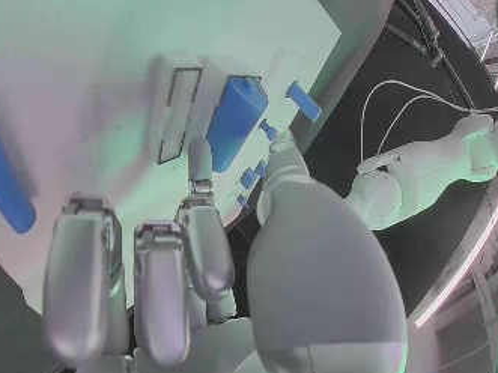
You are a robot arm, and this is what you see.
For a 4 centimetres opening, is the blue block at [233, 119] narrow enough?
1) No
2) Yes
2) Yes
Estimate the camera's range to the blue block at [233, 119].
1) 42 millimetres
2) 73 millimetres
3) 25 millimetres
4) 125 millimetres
4) 125 millimetres
